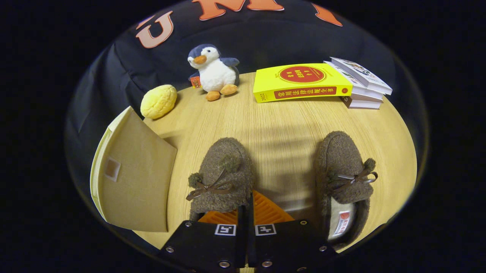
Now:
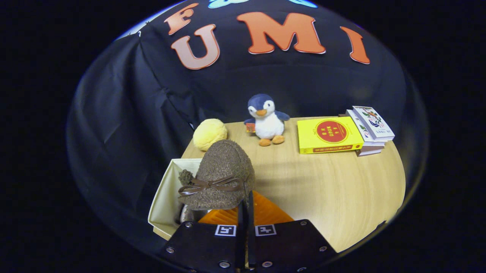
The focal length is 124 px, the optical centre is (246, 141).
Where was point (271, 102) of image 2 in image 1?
[212, 48]
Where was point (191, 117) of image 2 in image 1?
hidden
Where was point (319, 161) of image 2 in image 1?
[288, 111]
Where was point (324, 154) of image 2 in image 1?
[295, 102]
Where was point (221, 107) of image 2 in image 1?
[178, 76]
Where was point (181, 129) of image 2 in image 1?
hidden
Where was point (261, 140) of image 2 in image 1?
[208, 93]
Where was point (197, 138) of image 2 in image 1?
[143, 104]
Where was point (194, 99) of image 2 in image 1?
[156, 76]
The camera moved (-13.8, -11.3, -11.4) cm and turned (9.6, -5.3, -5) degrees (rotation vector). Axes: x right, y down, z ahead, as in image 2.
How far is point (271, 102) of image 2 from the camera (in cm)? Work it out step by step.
Match in image 1: (212, 48)
Lens distortion: too large to triangulate
Estimated depth ≈ 42.9 cm
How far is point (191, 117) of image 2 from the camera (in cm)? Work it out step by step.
Match in image 1: hidden, so can't triangulate
Estimated depth ≈ 90.6 cm
